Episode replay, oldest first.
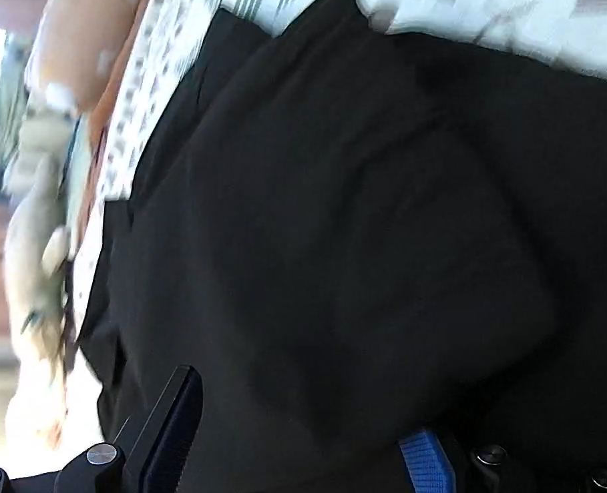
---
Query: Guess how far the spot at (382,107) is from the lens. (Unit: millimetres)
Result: 125 mm.
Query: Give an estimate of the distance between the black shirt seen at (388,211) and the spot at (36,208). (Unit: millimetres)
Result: 1216 mm.
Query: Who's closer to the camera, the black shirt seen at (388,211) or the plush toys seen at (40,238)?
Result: The black shirt.
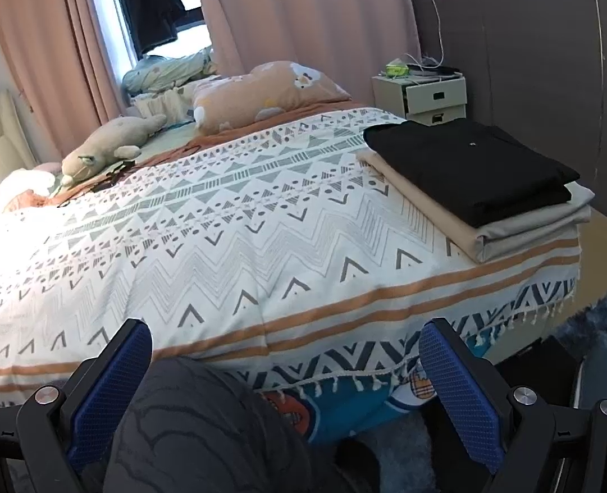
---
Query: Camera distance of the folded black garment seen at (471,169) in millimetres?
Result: 476 mm.
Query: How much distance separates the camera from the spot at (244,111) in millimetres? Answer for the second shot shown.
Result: 1337 mm.
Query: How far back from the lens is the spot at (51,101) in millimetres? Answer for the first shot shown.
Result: 723 mm.
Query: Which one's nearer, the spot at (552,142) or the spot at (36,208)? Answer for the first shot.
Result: The spot at (552,142).
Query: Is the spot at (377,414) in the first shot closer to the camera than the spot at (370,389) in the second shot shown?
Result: Yes.
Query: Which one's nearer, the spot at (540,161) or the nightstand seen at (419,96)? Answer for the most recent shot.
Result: The spot at (540,161).
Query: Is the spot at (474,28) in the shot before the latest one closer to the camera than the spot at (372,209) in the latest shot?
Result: Yes.
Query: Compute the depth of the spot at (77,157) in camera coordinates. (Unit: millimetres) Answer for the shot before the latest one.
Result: 1001 mm.
